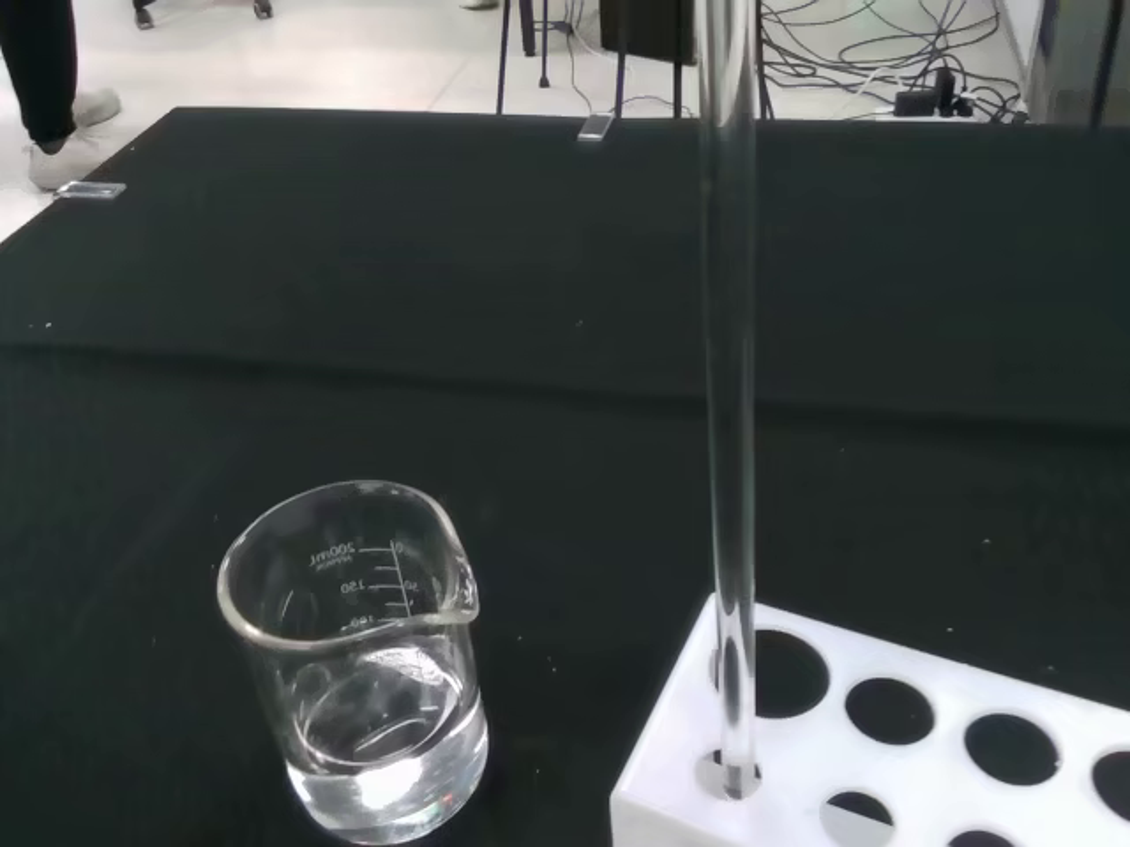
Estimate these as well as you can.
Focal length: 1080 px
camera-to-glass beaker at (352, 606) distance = 35.7 centimetres
